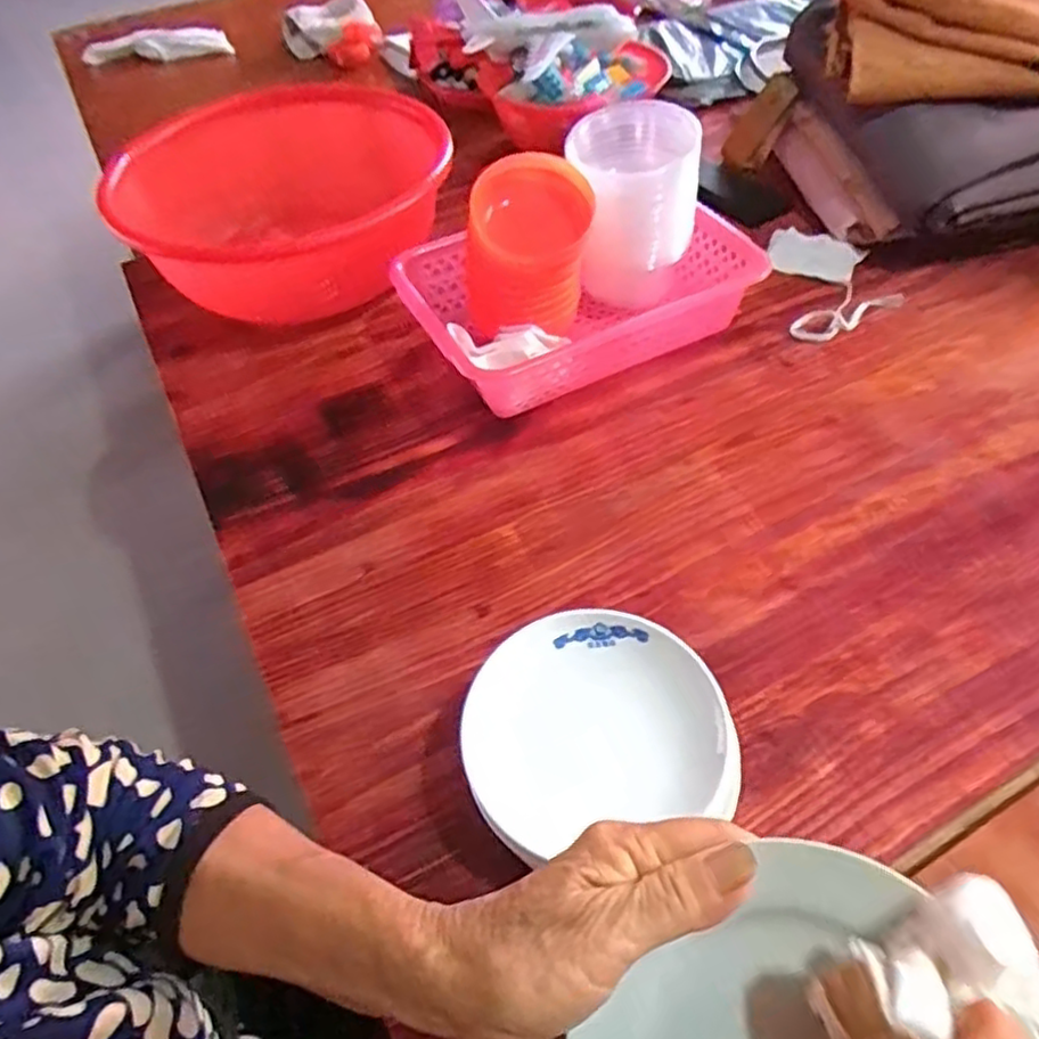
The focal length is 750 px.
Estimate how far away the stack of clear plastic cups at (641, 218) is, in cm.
71.5
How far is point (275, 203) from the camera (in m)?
0.766
